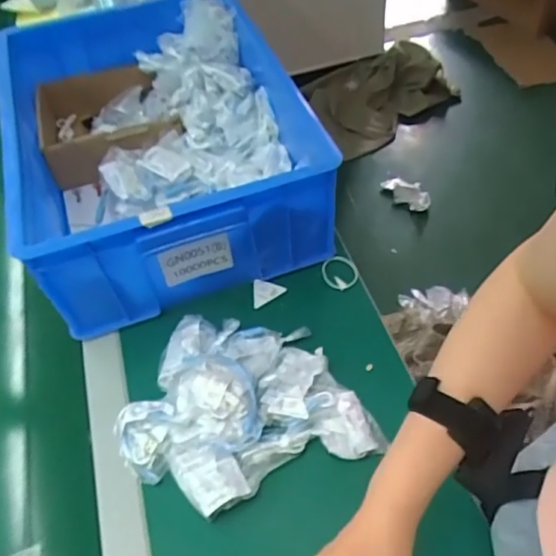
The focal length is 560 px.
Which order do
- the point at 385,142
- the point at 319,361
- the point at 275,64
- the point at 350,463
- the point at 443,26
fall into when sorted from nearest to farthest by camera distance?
1. the point at 350,463
2. the point at 319,361
3. the point at 275,64
4. the point at 385,142
5. the point at 443,26

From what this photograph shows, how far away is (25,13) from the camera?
1.01 metres

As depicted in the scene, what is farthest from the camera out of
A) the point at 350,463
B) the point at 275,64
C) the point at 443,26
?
the point at 443,26

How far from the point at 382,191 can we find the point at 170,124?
1.13 metres

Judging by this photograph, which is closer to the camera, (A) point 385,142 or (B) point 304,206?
(B) point 304,206

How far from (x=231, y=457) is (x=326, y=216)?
29.7 cm

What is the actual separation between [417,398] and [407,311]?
1066mm

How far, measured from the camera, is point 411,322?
1390 millimetres

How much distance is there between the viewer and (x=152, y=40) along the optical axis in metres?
0.85

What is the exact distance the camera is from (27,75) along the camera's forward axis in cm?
82.1

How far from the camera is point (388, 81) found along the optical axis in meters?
2.11

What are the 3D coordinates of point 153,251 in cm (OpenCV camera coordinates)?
(-12.7, -2.7, 58.2)

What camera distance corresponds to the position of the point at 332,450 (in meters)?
0.55

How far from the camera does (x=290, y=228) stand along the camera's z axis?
2.157 ft

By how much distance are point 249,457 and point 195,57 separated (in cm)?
53.1

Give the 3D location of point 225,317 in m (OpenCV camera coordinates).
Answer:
(-0.059, 0.044, 0.639)

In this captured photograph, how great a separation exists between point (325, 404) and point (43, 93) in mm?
631

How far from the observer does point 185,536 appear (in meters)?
0.54

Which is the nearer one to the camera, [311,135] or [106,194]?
[311,135]

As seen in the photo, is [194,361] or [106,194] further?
[106,194]

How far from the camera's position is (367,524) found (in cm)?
37.7

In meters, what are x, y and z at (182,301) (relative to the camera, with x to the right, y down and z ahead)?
(-0.111, 0.028, 0.661)

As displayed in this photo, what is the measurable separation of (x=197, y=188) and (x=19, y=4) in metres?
0.58
